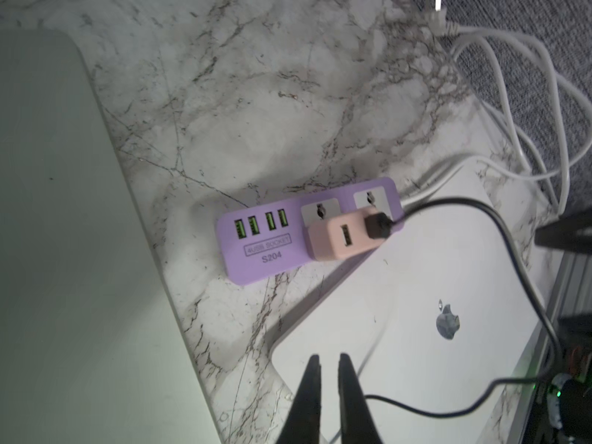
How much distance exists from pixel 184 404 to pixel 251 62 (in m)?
0.247

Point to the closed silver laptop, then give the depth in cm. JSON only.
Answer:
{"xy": [422, 308], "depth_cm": 22.5}

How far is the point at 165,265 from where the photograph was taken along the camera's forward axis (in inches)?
7.18

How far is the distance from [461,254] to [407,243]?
73 millimetres

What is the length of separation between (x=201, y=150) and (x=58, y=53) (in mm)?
94

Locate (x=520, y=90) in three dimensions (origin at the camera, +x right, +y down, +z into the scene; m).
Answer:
(0.303, -0.167, 0.305)

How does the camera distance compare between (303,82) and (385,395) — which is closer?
(385,395)

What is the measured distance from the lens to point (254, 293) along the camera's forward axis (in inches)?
7.78

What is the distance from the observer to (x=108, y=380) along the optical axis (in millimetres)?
156

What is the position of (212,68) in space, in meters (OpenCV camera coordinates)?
(-0.066, -0.116, 0.211)

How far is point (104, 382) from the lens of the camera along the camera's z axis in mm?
155

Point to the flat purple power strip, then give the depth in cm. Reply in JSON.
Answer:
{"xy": [265, 250], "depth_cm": 17.5}

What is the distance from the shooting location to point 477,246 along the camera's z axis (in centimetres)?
25.8

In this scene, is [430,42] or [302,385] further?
[430,42]

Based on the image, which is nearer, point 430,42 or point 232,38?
point 232,38

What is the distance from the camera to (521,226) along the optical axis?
0.299 metres

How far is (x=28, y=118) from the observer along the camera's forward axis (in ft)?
0.541

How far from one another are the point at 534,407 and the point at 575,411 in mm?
37

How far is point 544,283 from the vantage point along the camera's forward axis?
29.7 centimetres
